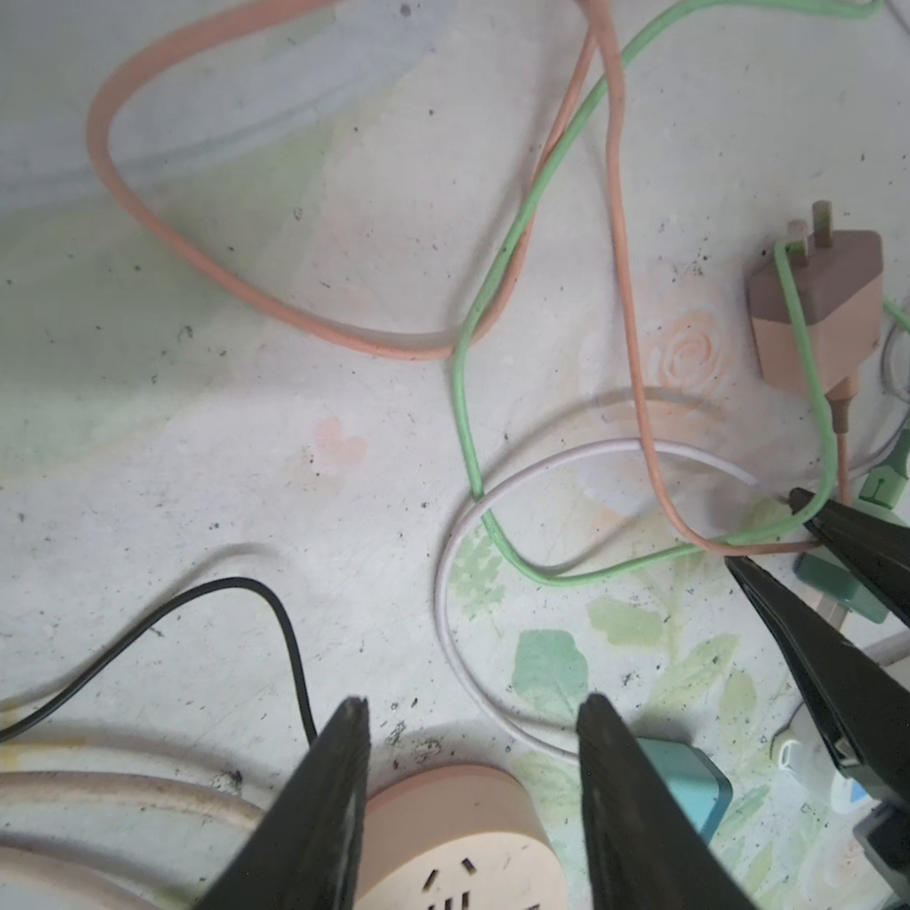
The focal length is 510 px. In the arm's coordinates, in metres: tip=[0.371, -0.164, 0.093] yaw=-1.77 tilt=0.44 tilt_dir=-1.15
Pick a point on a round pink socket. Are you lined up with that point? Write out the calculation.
Round pink socket: at (450, 828)
Where the gripper would land: (383, 549)
Gap right in the picture ≈ 0.015 m
Gap up in the picture ≈ -0.090 m
Picture right, in the arm's axes = (cos(yaw), sin(yaw)) = (cos(-1.77), sin(-1.77)) = (-0.198, -0.980)
Picture up, in the arm's axes = (-sin(yaw), cos(yaw)) = (0.980, -0.198)
Move = gap right * picture right + gap up * picture up = 0.015 * (-0.198, -0.980) + (-0.090) * (0.980, -0.198) = (-0.091, 0.003) m
New position = tip + move = (0.371, -0.164) + (-0.091, 0.003) = (0.280, -0.161) m
Distance to move = sqrt((-0.091)^2 + 0.003^2) = 0.091 m
Lined up (within 0.02 m)? 0.091 >= 0.02, so no
